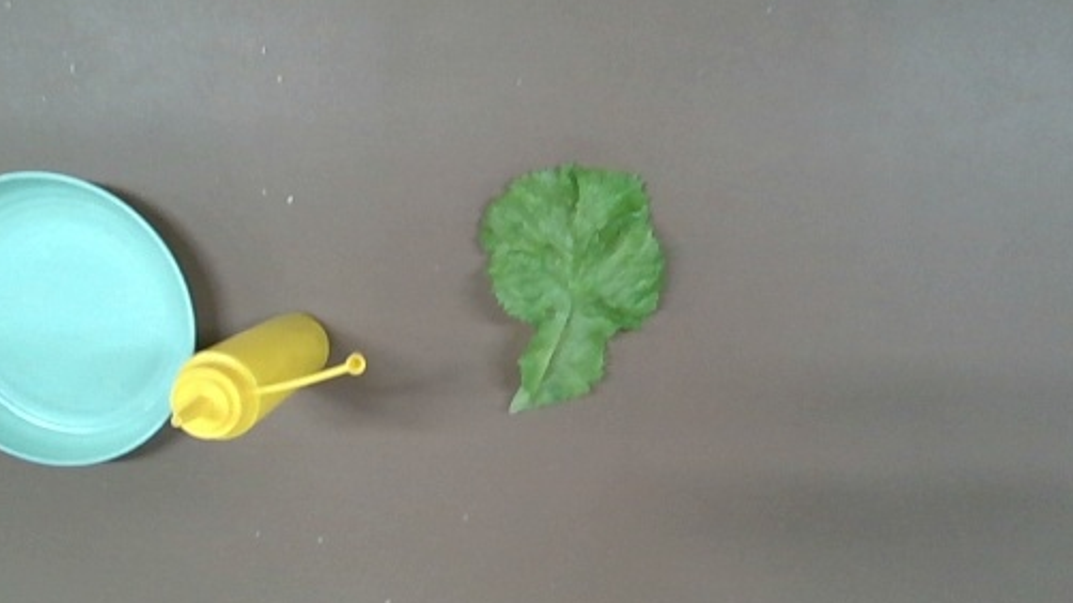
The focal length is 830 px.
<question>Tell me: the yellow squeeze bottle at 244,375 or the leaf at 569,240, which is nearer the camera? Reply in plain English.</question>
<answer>The yellow squeeze bottle at 244,375 and the leaf at 569,240 differ in depth, and the closer of them is the yellow squeeze bottle.</answer>
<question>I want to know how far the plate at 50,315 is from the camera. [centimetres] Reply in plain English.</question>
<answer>In camera coordinates, the plate at 50,315 has a depth of 56.9 centimetres.</answer>
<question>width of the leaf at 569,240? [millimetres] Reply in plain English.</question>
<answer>The true width of the leaf at 569,240 is 108 millimetres.</answer>
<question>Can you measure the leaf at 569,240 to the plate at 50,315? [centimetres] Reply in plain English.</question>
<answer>In the real scene, the leaf at 569,240 and the plate at 50,315 are separated by 36.2 centimetres, point to point.</answer>
